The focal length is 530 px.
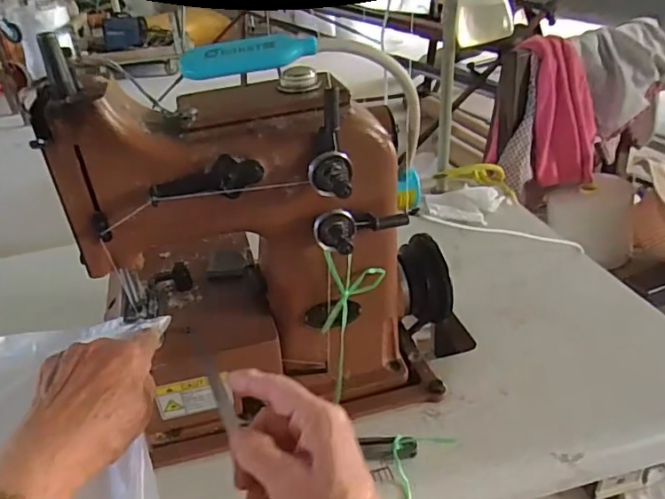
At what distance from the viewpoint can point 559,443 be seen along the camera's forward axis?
0.46 meters

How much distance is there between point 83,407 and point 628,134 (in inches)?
51.06

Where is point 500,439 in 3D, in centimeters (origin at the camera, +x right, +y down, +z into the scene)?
(14.0, 15.9, 46.0)

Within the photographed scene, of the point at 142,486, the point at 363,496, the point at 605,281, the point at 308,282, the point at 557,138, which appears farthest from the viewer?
the point at 557,138

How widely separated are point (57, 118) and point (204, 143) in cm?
9.6

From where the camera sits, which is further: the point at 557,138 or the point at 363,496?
the point at 557,138

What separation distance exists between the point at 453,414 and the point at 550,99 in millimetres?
818

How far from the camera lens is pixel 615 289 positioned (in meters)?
0.60

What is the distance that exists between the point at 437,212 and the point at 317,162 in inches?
17.03

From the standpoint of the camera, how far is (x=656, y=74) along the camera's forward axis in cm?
116.0

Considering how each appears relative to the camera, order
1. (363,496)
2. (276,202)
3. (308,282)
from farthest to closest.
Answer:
(308,282) > (276,202) > (363,496)

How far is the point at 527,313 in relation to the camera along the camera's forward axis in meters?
0.58

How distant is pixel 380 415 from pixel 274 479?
0.21 m

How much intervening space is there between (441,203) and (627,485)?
409 millimetres

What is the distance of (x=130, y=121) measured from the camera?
0.36m

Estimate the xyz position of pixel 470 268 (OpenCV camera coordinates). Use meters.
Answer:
(0.168, 0.023, 0.671)

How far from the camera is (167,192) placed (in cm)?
36.7

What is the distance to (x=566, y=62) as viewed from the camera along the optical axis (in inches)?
42.86

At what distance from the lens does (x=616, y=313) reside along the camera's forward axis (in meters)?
0.56

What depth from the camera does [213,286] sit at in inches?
20.03

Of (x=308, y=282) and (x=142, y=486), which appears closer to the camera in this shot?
(x=142, y=486)

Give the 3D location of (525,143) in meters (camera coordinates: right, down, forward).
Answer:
(0.390, -0.216, 1.119)

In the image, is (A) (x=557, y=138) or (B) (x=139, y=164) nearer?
(B) (x=139, y=164)
